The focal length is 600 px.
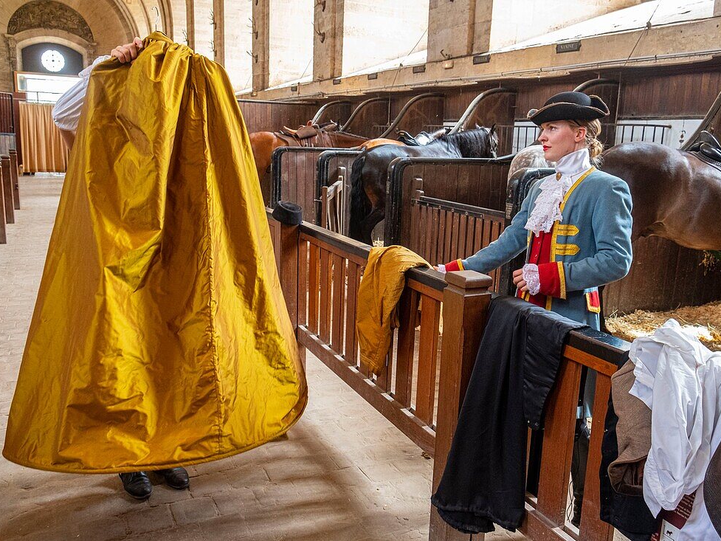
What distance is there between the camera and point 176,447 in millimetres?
1754

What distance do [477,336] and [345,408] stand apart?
1.74 metres

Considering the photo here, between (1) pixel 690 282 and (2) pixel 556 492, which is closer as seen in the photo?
(2) pixel 556 492

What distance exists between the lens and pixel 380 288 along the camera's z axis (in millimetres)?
2126

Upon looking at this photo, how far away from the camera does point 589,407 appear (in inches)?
76.3

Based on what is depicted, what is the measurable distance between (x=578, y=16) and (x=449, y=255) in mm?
6469

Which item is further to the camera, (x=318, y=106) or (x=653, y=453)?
(x=318, y=106)

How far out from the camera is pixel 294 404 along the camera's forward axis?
6.67 ft

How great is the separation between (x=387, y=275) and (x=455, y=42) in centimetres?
749

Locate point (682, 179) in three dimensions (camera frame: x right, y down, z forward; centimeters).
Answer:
(218, -61, 396)

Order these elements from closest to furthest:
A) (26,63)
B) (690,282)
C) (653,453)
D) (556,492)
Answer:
(653,453)
(556,492)
(690,282)
(26,63)

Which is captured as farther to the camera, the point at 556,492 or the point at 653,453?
the point at 556,492

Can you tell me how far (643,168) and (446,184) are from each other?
156 cm

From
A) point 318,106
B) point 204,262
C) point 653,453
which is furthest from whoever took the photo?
point 318,106

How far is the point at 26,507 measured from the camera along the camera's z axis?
2.29m

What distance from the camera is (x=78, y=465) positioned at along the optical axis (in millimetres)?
1688

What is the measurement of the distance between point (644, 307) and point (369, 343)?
3.36 metres

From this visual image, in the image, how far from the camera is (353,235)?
6.16 meters

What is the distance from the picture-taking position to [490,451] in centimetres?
162

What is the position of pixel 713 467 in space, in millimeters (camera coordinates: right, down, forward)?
(613, 342, 1015)

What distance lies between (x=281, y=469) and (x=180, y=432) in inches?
37.6

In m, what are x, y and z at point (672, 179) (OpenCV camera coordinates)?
(2.10, -0.61, 3.95)

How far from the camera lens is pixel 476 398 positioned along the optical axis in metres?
1.61
